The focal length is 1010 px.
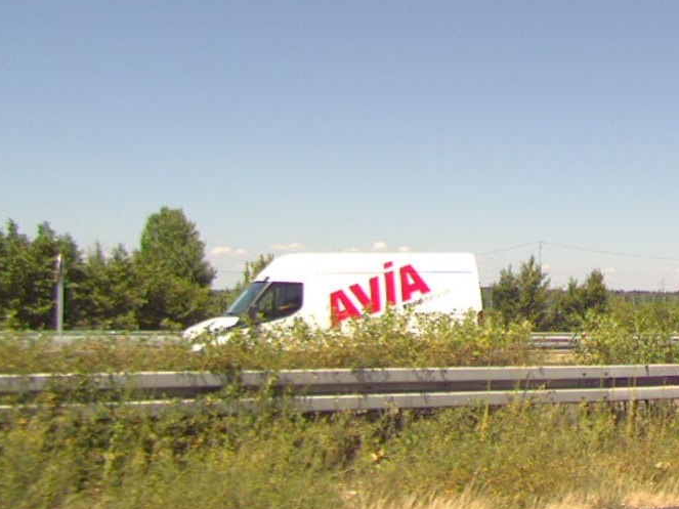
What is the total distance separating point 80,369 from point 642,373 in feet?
15.0

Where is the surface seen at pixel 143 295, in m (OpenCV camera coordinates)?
(-7.81, 1.67, 45.27)

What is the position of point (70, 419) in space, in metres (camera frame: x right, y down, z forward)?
(-1.70, 1.05, 7.18)

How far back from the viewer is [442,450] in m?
6.99

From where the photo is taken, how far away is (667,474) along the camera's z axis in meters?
6.88

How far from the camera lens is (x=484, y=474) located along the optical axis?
22.4 feet

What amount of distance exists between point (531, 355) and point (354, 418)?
1.51 metres

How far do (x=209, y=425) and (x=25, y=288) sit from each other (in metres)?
37.8

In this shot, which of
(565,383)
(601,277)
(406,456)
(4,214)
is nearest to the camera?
(406,456)

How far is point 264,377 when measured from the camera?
7.44 metres

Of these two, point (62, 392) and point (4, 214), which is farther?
point (4, 214)

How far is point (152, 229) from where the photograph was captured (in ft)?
166

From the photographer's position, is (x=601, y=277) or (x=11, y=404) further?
(x=601, y=277)

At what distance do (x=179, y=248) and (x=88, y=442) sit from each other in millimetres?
42240

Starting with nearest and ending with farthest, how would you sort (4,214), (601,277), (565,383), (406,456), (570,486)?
(570,486) → (406,456) → (565,383) → (4,214) → (601,277)

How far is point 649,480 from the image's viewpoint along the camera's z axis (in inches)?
271

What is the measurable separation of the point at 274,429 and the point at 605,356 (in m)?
3.16

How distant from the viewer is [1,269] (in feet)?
139

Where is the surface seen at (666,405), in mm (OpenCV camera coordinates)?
(2937, 1309, 8738)

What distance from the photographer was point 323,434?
296 inches

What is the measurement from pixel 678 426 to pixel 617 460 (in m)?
0.90

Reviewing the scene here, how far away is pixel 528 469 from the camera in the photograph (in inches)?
272

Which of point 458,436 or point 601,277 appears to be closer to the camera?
point 458,436
